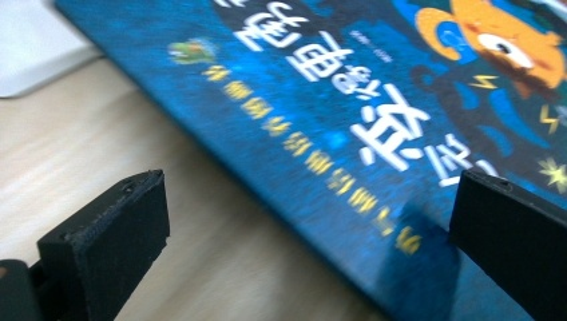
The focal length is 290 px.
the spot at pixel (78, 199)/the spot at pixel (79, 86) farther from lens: the spot at pixel (79, 86)
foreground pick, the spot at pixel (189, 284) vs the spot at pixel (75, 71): the spot at pixel (189, 284)
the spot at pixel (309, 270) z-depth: 13 cm
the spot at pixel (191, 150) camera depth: 14 cm
